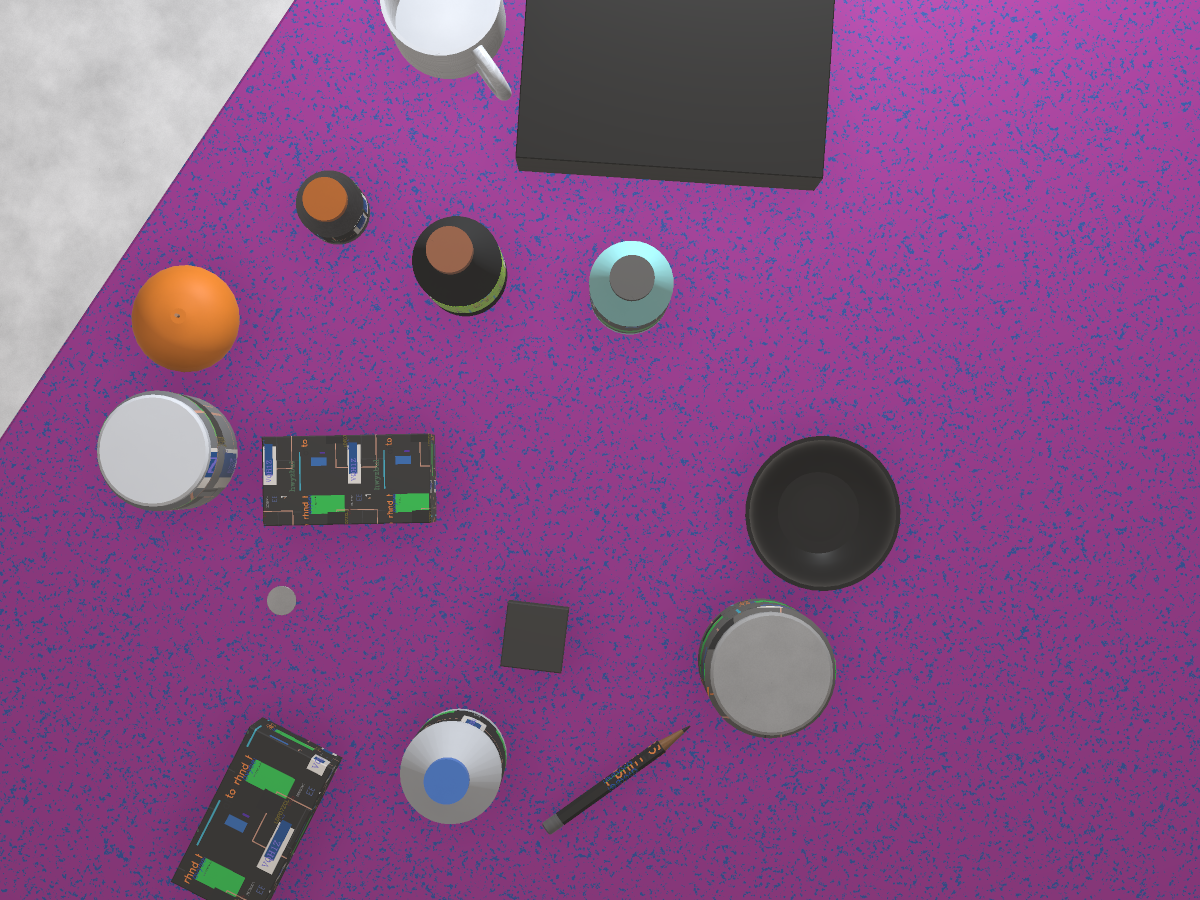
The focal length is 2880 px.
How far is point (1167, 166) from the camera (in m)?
2.082
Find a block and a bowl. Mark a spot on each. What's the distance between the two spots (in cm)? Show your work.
Block: pixel (534, 636), depth ≈ 204.5 cm
Bowl: pixel (822, 513), depth ≈ 207.5 cm
Difference in the image plane ≈ 22.5 cm
Depth difference = 207.5 − 204.5 = 3.0 cm
Total distance = √(difference in the image plane² + depth difference²) = √(22.5² + 3.0²) = 22.7 cm
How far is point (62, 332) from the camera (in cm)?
278.1
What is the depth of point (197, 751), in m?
2.078
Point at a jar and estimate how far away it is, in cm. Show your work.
Pixel: (766, 668)
Edges: (709, 696), (825, 638)
Size in the image = √((825 − 709)² + (696 − 638)²) = 130 px
True size ≈ 8.7 cm
Distance = focal length × true size ÷ size in the image = 2880 × 8.7 ÷ 130 = 192.7 cm
